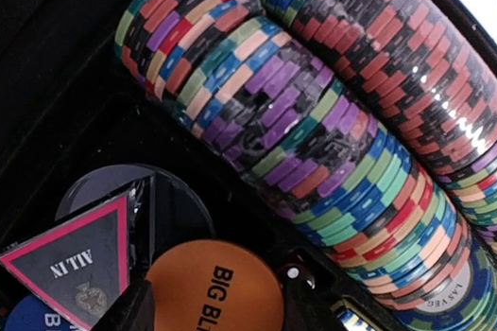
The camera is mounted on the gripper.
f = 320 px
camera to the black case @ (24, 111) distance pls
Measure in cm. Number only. 8.3
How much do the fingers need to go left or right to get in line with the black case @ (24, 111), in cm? left 5.7
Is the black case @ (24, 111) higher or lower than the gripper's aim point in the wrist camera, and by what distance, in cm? up 5.7
